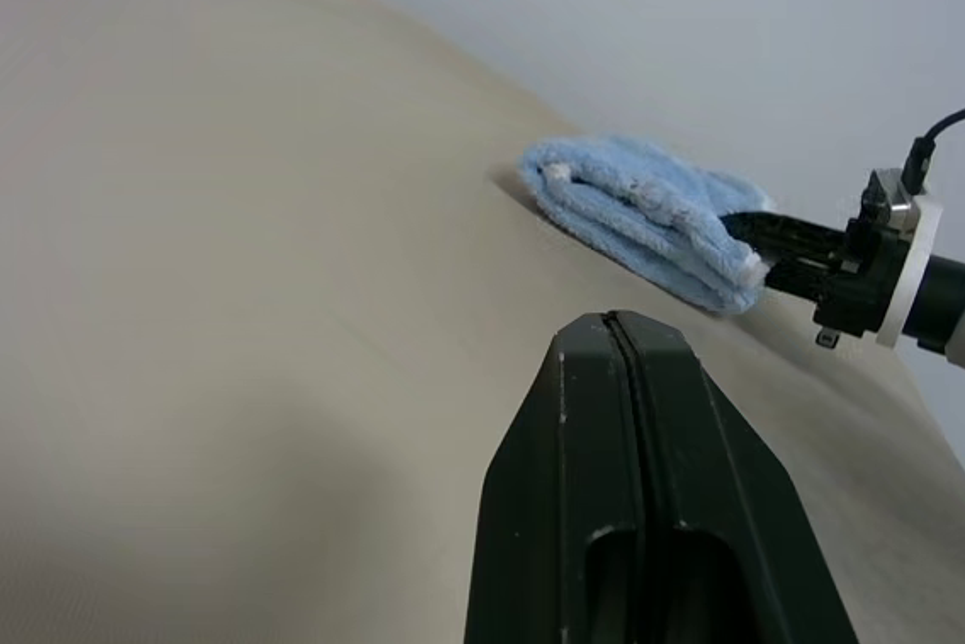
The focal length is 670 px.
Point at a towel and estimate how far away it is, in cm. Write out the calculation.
Location: (637, 218)
Opposite edges: (520, 159), (760, 260)
Span in the image = √((760 − 520)² + (260 − 159)²) = 260 px
Actual span ≈ 14.9 cm
Distance from the camera = focal length × actual span / span in the image = 670 × 14.9 / 260 = 38.4 cm
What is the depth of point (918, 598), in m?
0.260
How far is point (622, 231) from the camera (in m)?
0.383
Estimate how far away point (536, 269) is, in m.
0.322
